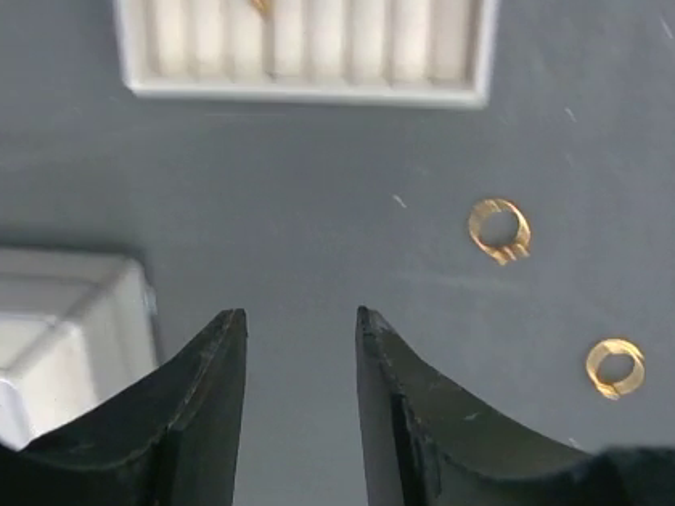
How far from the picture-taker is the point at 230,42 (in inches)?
9.26

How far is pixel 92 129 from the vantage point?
0.277 metres

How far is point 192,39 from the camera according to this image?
0.778ft

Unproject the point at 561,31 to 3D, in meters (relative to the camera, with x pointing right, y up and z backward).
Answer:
(0.080, 0.080, -0.230)

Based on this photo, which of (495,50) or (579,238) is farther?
(579,238)

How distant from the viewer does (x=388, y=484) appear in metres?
0.085

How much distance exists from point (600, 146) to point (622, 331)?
8.2cm

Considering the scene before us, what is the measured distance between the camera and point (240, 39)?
234mm

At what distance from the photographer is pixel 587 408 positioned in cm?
29.3

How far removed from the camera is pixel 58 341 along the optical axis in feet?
0.767

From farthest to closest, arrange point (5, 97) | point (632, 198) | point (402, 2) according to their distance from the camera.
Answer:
1. point (5, 97)
2. point (632, 198)
3. point (402, 2)

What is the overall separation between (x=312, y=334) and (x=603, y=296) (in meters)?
0.129

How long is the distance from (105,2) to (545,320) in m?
0.230

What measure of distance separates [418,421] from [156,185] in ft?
0.746

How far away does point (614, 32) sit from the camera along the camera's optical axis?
0.746 feet

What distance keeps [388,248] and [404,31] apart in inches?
3.68

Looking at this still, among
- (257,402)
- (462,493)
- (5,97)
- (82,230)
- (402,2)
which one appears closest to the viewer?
(462,493)

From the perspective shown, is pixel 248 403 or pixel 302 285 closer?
pixel 302 285

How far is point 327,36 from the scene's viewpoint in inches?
9.00

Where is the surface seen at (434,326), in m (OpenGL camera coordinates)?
(0.044, -0.033, -0.289)

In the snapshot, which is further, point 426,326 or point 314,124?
point 426,326

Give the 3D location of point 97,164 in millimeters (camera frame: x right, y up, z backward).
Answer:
(-112, 41, -284)

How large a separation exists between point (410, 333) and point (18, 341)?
0.548 ft
